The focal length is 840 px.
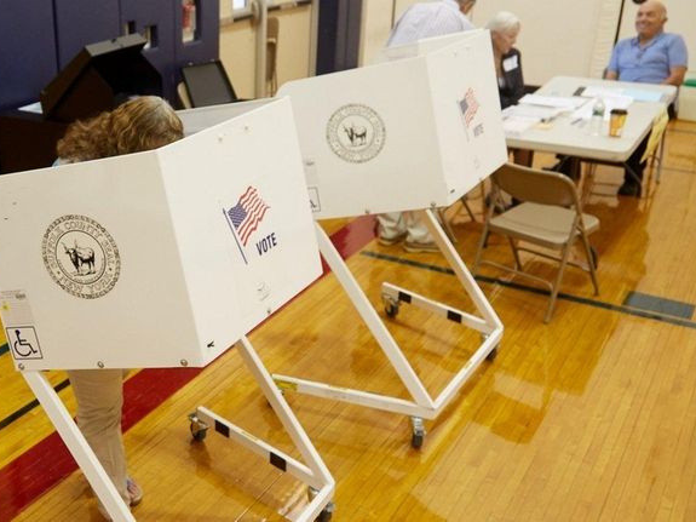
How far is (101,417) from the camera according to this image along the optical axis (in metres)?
2.51

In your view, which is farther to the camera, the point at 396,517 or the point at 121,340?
the point at 396,517

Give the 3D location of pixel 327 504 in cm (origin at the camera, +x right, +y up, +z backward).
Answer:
(-7, -78, -271)

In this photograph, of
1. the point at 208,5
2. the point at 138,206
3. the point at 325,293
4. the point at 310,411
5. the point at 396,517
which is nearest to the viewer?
the point at 138,206

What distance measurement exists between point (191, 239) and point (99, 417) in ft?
2.84

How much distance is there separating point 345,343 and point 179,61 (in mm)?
2516

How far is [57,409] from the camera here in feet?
7.16

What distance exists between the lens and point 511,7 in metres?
8.74

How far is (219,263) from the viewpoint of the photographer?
2043 millimetres

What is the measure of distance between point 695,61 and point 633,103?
10.9ft

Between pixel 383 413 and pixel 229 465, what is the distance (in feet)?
2.23

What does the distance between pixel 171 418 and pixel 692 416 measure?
6.86 ft

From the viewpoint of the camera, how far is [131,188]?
1.87 metres

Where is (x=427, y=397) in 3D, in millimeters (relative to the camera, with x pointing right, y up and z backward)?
(300, -515, -3195)

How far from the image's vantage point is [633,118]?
5.13m

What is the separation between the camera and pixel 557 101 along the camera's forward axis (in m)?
5.43

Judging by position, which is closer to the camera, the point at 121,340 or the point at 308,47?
the point at 121,340

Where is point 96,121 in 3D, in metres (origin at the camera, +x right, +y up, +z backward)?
(-0.65, 0.36, -2.16)

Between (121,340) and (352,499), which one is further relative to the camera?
(352,499)

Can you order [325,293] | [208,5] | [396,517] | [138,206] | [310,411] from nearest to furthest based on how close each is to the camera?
1. [138,206]
2. [396,517]
3. [310,411]
4. [325,293]
5. [208,5]

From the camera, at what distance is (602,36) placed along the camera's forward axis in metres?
8.44

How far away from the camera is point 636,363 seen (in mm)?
3851

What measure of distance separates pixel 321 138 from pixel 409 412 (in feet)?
3.55
